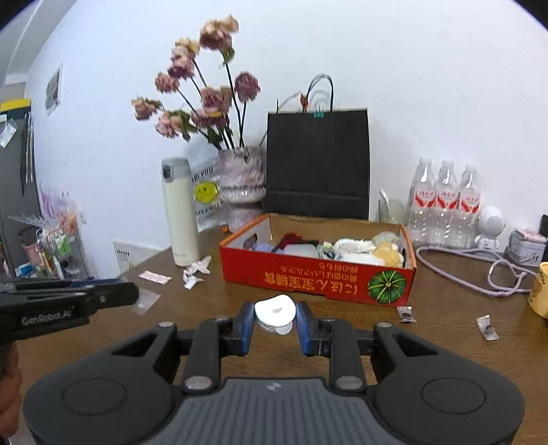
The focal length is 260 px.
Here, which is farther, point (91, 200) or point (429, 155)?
point (91, 200)

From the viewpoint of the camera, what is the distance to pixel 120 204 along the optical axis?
111.3cm

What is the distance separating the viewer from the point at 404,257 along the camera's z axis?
0.443 metres

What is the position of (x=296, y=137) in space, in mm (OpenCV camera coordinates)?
(54, -206, 596)

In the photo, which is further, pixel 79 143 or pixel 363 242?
pixel 79 143

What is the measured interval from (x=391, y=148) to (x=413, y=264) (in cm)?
37.7

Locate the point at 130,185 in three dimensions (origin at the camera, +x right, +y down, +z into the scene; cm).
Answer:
(-65.3, -18.4, 103.9)

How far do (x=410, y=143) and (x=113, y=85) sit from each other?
1.260 meters

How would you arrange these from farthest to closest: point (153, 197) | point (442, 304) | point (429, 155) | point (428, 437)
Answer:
point (153, 197) > point (429, 155) > point (442, 304) > point (428, 437)

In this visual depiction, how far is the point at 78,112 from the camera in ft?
3.640

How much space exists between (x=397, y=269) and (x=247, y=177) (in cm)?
45.0

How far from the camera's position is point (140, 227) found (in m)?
1.089

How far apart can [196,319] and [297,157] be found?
42.7 cm

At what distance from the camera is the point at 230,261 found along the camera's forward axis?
1.463ft

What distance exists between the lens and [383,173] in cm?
62.9

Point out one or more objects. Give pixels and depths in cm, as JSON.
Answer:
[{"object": "red box", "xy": [319, 278], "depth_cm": 39.0}, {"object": "bench", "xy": [446, 329], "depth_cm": 28.7}]

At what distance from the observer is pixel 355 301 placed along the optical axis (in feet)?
1.248

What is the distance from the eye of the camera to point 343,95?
1.995ft
